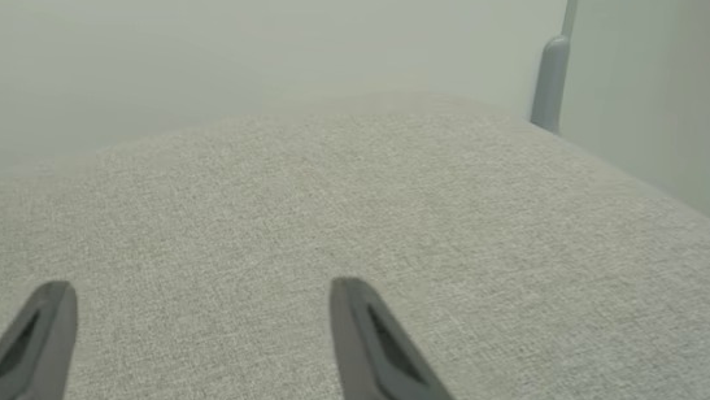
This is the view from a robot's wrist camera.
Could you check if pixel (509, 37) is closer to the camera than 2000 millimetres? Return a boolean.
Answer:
true
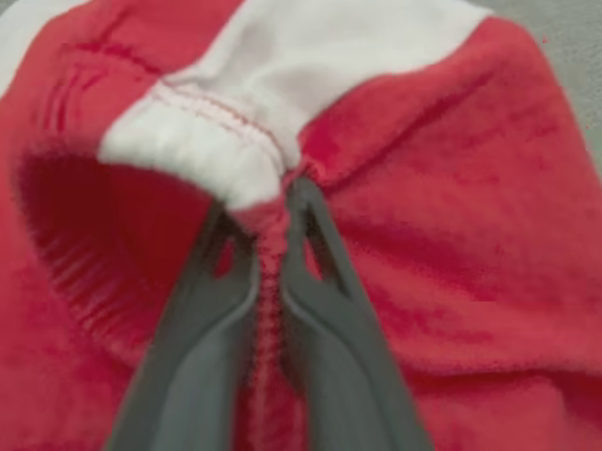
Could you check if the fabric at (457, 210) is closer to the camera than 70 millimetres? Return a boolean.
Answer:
false
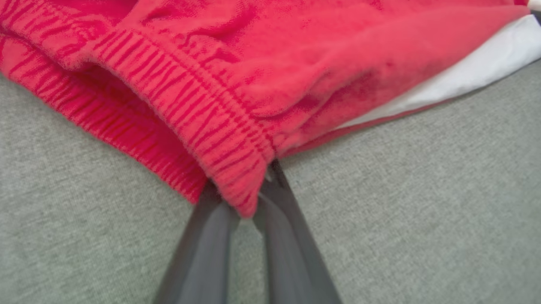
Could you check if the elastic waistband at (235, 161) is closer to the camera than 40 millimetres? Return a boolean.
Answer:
false
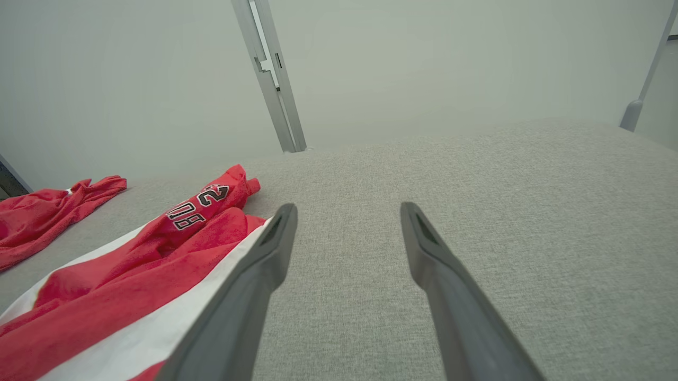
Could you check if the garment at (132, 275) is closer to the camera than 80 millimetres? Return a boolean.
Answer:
false
